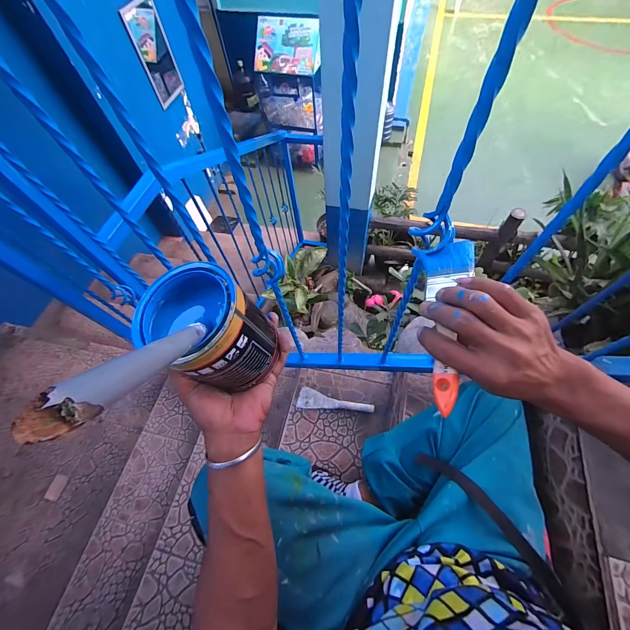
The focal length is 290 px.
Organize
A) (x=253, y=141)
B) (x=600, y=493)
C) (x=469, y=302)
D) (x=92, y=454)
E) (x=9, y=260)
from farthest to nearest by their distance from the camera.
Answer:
(x=253, y=141) > (x=92, y=454) > (x=9, y=260) > (x=600, y=493) > (x=469, y=302)

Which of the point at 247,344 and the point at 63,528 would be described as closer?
the point at 247,344

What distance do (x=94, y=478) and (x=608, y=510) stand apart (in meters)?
1.857

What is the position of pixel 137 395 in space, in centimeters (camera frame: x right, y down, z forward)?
(-90.0, 41.2, 149.5)

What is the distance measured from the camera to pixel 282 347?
372mm

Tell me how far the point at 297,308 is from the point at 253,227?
123.6cm

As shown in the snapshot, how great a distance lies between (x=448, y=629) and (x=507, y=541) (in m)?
0.318

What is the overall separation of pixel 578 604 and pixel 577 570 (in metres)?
0.050

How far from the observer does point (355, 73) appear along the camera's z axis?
1474mm

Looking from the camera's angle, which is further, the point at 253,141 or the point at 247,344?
the point at 253,141

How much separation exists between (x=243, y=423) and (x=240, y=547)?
0.132 metres

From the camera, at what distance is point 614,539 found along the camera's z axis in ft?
1.565

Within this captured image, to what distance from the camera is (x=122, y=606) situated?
39.42 inches

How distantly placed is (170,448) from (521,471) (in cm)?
123.6

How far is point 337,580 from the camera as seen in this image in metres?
0.410

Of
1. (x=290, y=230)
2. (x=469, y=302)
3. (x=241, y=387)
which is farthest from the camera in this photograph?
(x=290, y=230)

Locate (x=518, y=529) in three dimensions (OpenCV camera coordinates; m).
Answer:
(0.351, 0.371, 0.486)

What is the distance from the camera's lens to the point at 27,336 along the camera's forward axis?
1911 millimetres

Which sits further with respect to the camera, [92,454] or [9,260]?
[92,454]

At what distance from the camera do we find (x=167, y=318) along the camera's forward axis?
12.94 inches

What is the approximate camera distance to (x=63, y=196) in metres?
0.629

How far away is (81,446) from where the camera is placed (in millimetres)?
1427

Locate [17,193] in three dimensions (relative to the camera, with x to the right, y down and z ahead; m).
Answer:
(-0.525, -0.214, 0.532)
